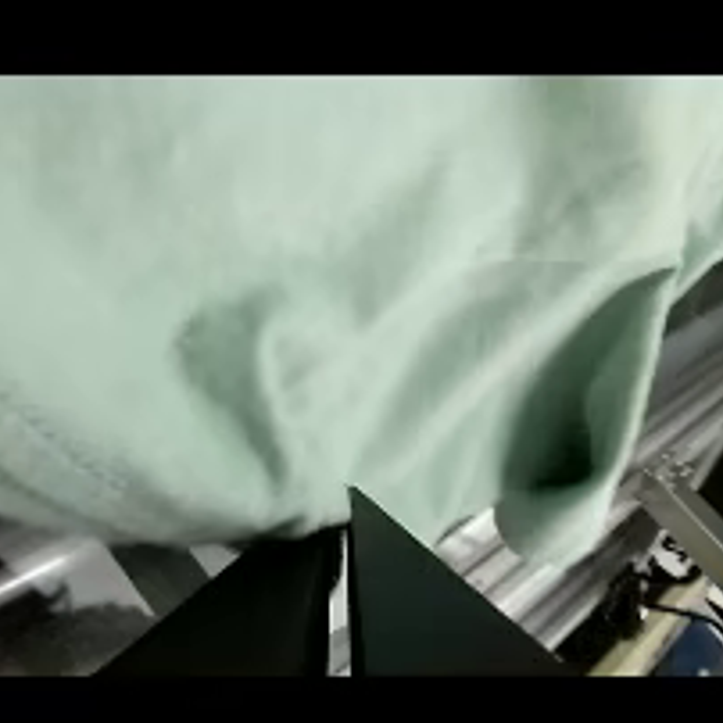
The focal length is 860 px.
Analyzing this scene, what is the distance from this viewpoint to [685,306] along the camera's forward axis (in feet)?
1.225

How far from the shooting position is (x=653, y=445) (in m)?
0.460

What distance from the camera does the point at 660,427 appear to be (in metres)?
0.466

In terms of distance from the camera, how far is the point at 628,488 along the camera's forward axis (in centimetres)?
43.1

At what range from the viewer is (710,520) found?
423 millimetres

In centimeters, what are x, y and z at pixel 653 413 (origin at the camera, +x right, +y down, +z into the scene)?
(14.9, 2.7, 44.5)

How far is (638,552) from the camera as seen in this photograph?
58.9 cm

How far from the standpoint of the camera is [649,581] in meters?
0.634

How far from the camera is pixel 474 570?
35.2 cm

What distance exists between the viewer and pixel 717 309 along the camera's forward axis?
16.26 inches
